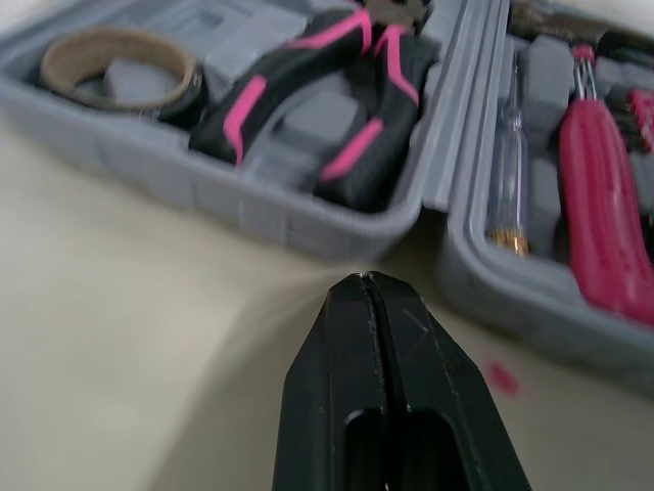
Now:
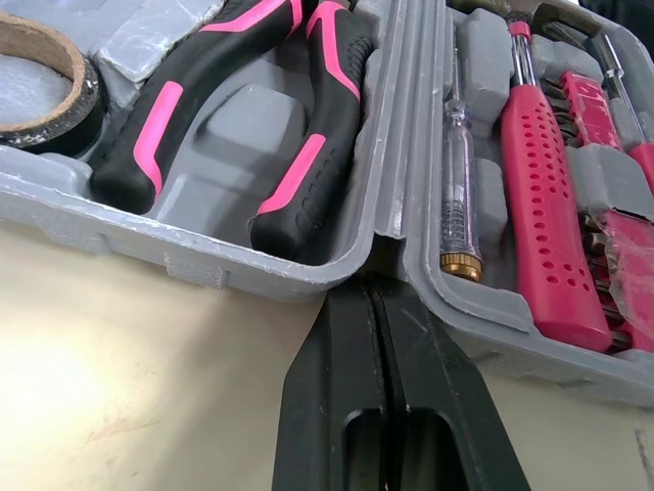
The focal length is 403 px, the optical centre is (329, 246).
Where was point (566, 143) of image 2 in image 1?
[630, 151]
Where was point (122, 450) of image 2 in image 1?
[188, 367]
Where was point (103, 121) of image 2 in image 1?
[202, 112]
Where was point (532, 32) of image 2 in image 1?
[597, 56]
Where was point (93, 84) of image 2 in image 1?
[198, 83]
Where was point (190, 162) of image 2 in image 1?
[267, 147]
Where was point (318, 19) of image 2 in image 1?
[385, 40]
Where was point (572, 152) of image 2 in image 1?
[637, 160]
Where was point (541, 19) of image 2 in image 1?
[607, 45]
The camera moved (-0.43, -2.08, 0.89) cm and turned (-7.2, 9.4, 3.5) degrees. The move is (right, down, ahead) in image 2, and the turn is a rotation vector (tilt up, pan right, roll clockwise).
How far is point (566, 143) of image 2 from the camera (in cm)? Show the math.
Same point in image 1: (630, 151)
Lens distortion: small
Corrected for the turn = (630, 151) rotated by (7.2, -9.4, -3.5) degrees = (539, 93)
Disparity in y = 93 - 143 = -50 px
Pixels from centre = 93 - 246 = -153 px
Depth = (focal length * move down - pixels from centre * move ahead) / disparity = (403 * (-2.08) - (-153) * 0.89) / (-50) = (-838.24 - (-136.17)) / (-50) = -702.07 / (-50) = 14.0 cm
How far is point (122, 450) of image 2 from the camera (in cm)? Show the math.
Same point in image 1: (188, 367)
Lens distortion: small
Corrected for the turn = (188, 367) rotated by (7.2, -9.4, -3.5) degrees = (121, 331)
Disparity in y = 331 - 450 = -119 px
Pixels from centre = 331 - 246 = 85 px
Depth = (focal length * move down - pixels from centre * move ahead) / disparity = (403 * (-2.08) - 85 * 0.89) / (-119) = (-838.24 - 75.65) / (-119) = -913.89 / (-119) = 7.7 cm
